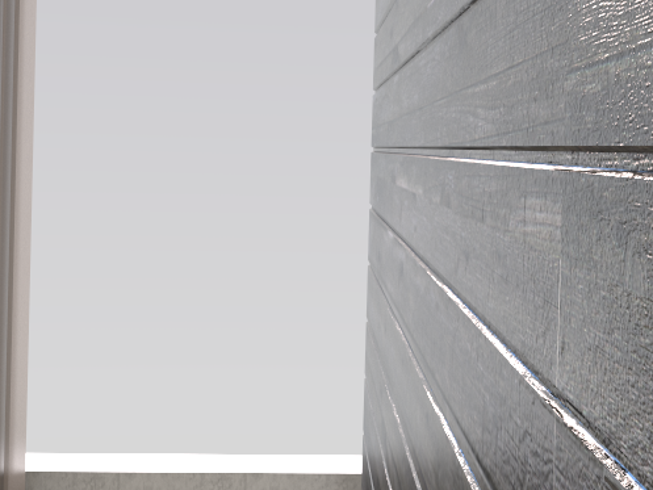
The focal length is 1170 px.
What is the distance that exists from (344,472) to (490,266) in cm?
244

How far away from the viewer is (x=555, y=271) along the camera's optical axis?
2.02 ft

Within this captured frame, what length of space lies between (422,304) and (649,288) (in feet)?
2.94

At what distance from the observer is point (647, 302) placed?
1.46 ft

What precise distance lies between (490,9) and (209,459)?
2610mm

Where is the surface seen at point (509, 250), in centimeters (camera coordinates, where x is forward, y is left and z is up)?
(76, -12, 0)

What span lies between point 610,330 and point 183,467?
112 inches

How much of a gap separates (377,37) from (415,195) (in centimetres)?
104

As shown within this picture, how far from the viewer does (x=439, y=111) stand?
3.93ft

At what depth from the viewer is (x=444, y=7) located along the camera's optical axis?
1169 mm

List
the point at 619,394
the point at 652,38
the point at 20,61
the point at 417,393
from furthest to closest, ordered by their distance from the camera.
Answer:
the point at 20,61 > the point at 417,393 > the point at 619,394 > the point at 652,38

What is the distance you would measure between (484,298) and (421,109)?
58 centimetres

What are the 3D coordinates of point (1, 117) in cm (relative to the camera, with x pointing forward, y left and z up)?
(302, 82, 33)

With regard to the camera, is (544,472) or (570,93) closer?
(570,93)

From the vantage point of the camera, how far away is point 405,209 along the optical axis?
1.61 meters

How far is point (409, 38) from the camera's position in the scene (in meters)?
1.61

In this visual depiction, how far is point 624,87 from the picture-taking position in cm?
48

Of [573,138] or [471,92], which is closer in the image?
[573,138]

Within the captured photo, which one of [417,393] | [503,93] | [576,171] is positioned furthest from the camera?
[417,393]

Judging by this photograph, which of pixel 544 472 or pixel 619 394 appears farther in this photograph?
pixel 544 472

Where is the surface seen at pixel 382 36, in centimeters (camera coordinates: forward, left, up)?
(223, -11, 40)

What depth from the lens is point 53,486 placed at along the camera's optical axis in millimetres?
3177

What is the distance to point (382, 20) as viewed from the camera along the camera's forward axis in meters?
2.29
